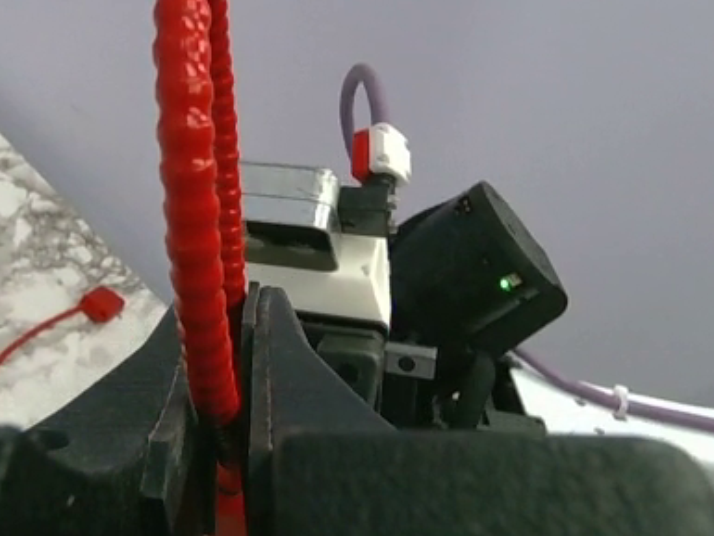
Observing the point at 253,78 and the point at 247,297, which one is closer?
the point at 247,297

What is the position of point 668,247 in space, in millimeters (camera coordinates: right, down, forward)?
(297, -21, 736)

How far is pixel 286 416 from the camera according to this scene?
8.2 centimetres

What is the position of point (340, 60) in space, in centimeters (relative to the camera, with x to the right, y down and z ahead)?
(-1.7, -20.4, 70.4)

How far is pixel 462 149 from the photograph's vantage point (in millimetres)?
722

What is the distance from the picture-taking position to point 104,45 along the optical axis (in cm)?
72.9

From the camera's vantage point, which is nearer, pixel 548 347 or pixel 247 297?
pixel 247 297

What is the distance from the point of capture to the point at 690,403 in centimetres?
79.9

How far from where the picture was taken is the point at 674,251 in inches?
28.99

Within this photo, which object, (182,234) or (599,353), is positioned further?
(599,353)

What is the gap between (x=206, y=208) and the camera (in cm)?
7.3

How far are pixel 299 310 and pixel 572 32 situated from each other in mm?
505

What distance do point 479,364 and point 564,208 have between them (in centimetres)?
42.2

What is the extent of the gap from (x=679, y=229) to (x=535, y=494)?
2.477 feet

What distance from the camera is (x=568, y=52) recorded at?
26.56 inches

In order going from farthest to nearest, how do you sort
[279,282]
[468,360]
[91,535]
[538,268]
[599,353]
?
[599,353] > [468,360] > [538,268] > [279,282] > [91,535]

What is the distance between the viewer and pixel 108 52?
0.73 metres

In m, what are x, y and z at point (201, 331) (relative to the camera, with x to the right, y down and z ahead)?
(-0.018, 0.007, 0.082)

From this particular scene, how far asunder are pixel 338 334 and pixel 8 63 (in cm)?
66.3

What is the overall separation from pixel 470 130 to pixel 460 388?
0.41 metres

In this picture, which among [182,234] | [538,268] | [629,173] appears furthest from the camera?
[629,173]

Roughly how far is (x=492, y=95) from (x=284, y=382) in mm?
646

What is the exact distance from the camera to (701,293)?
29.52 inches
